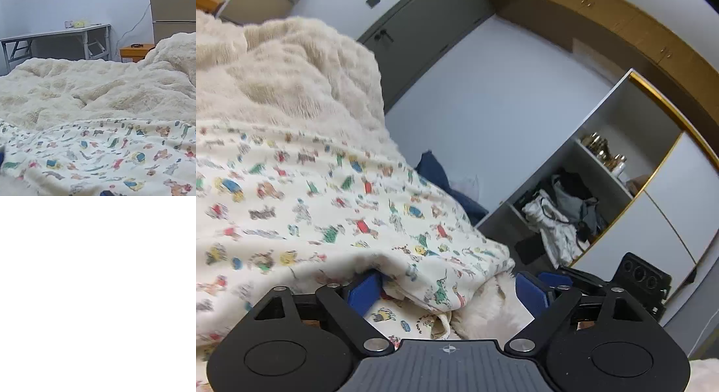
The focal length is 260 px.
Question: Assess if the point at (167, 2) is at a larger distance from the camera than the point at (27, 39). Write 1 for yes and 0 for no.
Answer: 0

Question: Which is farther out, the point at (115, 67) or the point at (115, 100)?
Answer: The point at (115, 67)

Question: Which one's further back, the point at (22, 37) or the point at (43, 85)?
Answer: The point at (22, 37)

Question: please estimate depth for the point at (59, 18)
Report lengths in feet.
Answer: 7.9 ft

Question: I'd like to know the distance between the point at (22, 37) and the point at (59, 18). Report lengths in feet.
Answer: 1.5 ft

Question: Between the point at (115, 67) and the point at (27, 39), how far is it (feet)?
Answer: 4.0 ft

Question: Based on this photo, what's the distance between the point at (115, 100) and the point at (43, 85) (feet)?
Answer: 1.7 ft

